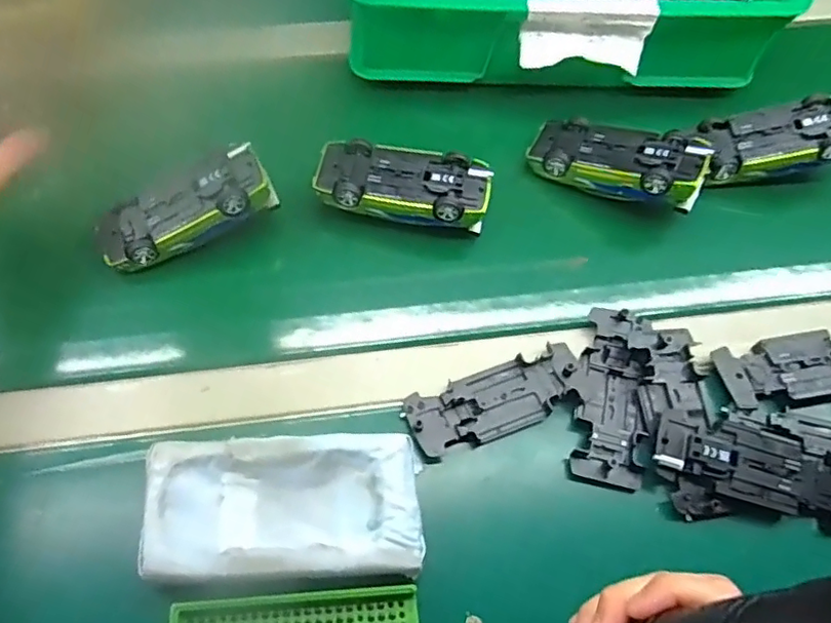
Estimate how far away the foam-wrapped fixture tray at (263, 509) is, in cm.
35.6
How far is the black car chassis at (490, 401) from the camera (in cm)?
40.0
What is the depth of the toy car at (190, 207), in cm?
43.6
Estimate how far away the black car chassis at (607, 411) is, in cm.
40.2
